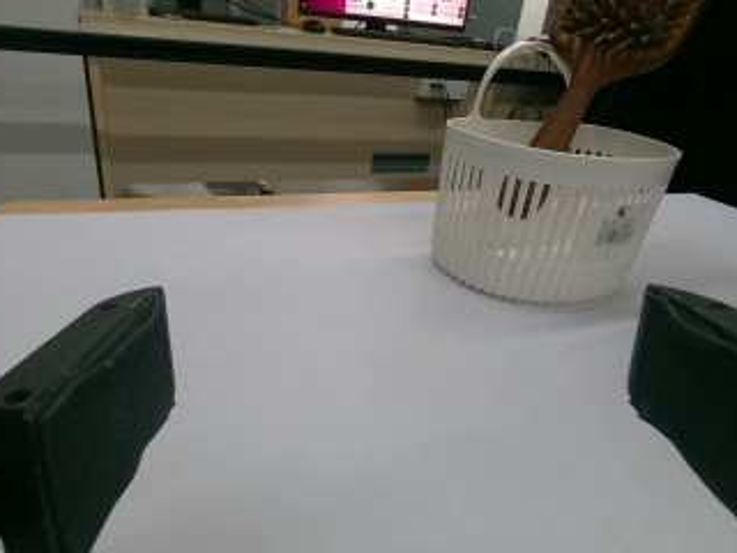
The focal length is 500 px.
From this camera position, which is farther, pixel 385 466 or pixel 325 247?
pixel 325 247

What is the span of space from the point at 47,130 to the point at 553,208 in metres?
1.296

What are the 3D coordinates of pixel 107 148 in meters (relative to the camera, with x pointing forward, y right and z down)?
(1.273, -0.684, -0.334)

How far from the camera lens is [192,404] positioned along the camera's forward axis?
0.703 ft

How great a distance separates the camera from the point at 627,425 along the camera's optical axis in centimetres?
23.5

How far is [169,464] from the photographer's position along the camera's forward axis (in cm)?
18.4

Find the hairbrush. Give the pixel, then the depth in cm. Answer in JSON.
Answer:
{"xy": [604, 47], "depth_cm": 33.4}

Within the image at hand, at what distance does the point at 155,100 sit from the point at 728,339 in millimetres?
1424

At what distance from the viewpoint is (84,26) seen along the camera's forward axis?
1.118m

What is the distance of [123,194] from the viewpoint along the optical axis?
1.361 metres

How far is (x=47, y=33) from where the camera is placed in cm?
86.5

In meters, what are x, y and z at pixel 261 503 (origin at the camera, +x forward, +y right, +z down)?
(0.174, -0.038, 0.080)

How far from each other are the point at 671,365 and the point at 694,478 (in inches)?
6.55

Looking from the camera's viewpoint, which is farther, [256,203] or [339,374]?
[256,203]

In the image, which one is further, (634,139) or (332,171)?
(332,171)

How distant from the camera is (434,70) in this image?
122.1 cm

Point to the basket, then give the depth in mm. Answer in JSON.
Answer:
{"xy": [551, 213], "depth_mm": 302}

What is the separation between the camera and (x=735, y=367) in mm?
72

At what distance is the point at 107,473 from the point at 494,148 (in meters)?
0.276
